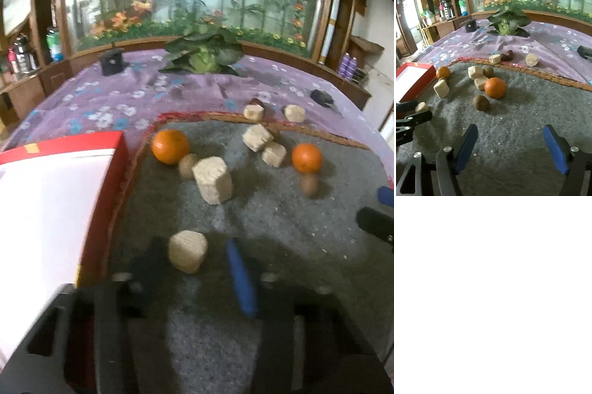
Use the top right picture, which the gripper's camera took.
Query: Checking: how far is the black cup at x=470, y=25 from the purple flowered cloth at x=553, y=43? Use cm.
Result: approx. 38.5 cm
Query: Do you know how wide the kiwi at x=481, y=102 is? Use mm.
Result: approx. 27 mm
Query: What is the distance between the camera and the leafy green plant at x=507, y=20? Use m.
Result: approx. 0.317 m
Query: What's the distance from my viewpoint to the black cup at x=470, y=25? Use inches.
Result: approx. 17.2 in
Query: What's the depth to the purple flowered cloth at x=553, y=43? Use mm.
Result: approx. 324 mm
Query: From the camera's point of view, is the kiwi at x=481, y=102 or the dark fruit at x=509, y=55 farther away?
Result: the dark fruit
